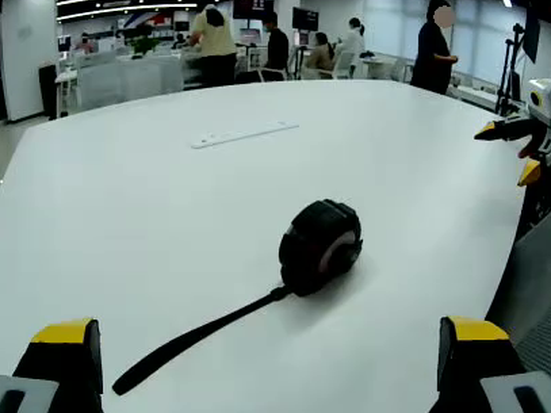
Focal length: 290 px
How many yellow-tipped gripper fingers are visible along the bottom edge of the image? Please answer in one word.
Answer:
Two
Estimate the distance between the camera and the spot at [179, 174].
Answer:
484 mm
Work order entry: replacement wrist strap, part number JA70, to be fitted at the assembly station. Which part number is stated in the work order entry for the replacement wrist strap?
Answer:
The part number stated in the work order entry is JA70.
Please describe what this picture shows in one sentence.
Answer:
A black tape measure with a dark strap rests on a large white table between two yellow-tipped gripper fingers, with a white strip farther back and people in an office in the background.
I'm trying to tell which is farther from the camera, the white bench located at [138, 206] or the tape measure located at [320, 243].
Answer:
the white bench
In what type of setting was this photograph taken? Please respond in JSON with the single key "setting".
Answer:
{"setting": "office"}
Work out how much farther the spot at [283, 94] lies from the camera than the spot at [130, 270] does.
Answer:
737 mm
